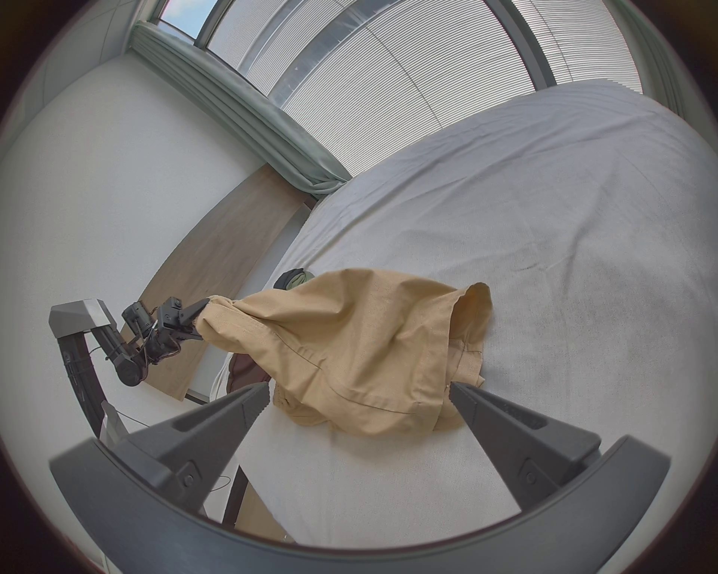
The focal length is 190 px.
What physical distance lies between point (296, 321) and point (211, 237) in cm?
93.0

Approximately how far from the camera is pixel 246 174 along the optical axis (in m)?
1.057

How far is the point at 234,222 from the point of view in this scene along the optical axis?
93.2 centimetres

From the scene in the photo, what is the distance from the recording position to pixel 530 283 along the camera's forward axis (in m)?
0.182

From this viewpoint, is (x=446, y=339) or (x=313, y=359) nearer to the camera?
(x=446, y=339)

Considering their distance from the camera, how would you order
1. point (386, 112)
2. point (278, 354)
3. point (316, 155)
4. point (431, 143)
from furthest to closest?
point (316, 155) > point (386, 112) > point (431, 143) > point (278, 354)

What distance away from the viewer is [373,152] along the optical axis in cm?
107.1

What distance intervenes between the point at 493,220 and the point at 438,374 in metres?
0.266

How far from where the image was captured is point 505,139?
1.197 feet

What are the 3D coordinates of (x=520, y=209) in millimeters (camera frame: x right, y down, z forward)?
(259, -125, 240)

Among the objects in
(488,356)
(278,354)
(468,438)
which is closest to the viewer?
(468,438)

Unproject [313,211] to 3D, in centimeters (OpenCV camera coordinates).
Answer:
(-31.2, -51.8, 125.0)

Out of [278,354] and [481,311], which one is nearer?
[481,311]

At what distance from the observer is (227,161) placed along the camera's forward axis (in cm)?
96.5

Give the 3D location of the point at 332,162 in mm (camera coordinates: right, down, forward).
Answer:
(-176, -828, 1138)

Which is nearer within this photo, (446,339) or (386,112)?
(446,339)

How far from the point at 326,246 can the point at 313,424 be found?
21.25 inches

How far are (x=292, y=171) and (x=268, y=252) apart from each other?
1.837 feet

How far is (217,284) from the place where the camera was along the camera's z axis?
82.5 cm

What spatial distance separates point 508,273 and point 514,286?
0.021m

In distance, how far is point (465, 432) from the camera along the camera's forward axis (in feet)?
0.491

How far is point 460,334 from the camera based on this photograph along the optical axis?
20.0 cm

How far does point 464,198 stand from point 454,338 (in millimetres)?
300
